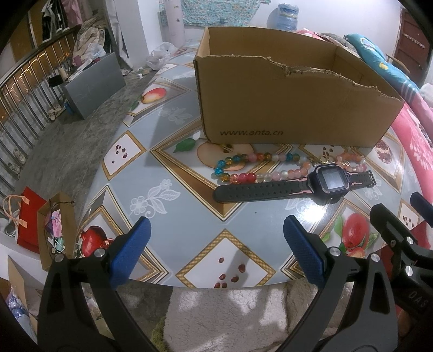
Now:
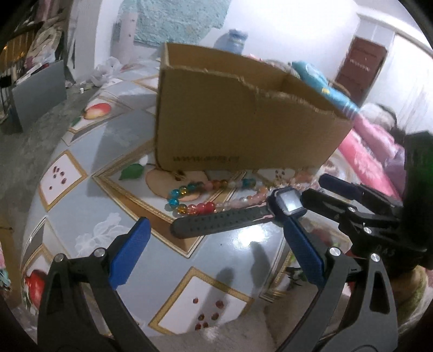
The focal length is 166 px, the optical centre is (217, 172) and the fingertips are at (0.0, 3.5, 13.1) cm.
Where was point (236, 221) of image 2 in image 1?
[274, 192]
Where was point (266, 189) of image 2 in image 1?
[309, 165]
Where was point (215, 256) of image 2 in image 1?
[248, 223]
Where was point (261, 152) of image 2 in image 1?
[304, 128]
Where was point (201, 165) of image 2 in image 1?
[247, 139]
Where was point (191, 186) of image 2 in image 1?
[236, 158]
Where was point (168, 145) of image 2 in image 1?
[214, 122]
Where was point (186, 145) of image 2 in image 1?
[231, 120]
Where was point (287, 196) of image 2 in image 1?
[329, 174]
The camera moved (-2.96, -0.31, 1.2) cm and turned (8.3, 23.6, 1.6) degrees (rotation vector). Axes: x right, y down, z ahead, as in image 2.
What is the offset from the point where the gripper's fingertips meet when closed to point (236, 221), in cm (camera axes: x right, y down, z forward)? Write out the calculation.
Match in image 1: (274, 192)
Lens distortion: small
Without the rotation = (274, 192) rotated by (-8.3, -23.6, -1.6) degrees = (205, 215)
Parallax in x = 205 - 236 = -31 px
Pixels from centre = 205 - 217 = -12 px
Depth = (focal length * move right - pixels from centre * move ahead) / parallax = (166 * (-2.96) - (-12) * 1.2) / (-31) = (-491.36 - (-14.4)) / (-31) = -476.96 / (-31) = 15.4 cm
Right of the camera: about 1.8 cm
Down from the camera: about 4.7 cm
Offset = (right, down, depth) - fingertips = (1.8, 4.7, 15.4) - (0.0, 3.5, 13.1) = (1.8, 1.2, 2.3) cm
Between the fingers? no
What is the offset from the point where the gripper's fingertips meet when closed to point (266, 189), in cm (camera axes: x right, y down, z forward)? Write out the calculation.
Match in image 1: (309, 165)
Lens distortion: too large to triangulate
Depth by eye: about 19.7 cm
Right of the camera: about 6.0 cm
Down from the camera: about 2.1 cm
Offset = (right, down, depth) - fingertips = (6.0, 2.1, 19.7) - (0.0, 3.5, 13.1) = (6.0, -1.4, 6.6) cm
Between the fingers? no
